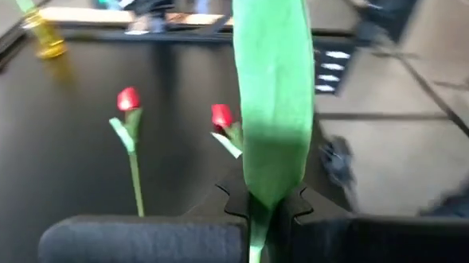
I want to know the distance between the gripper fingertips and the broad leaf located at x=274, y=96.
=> Around 0.049 metres, I'd say.
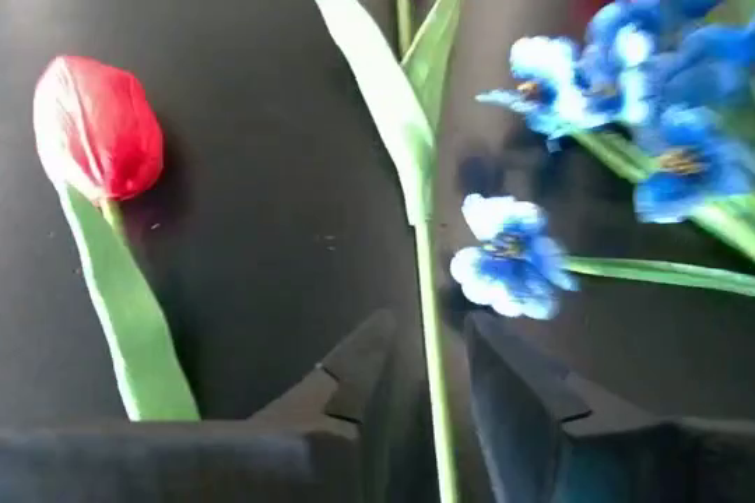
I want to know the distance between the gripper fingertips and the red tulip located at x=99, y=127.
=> Around 0.111 metres, I'd say.
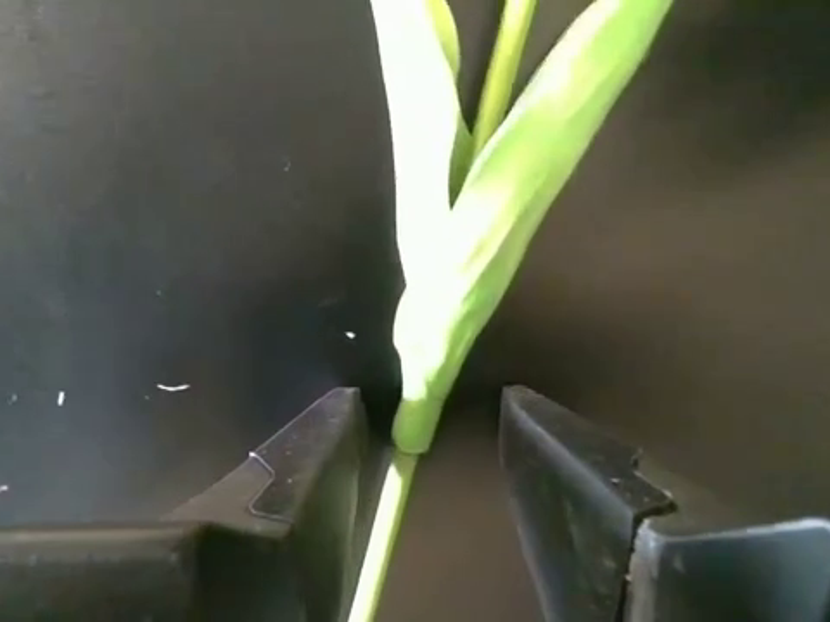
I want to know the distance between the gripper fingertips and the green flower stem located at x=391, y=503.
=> Around 0.021 metres, I'd say.
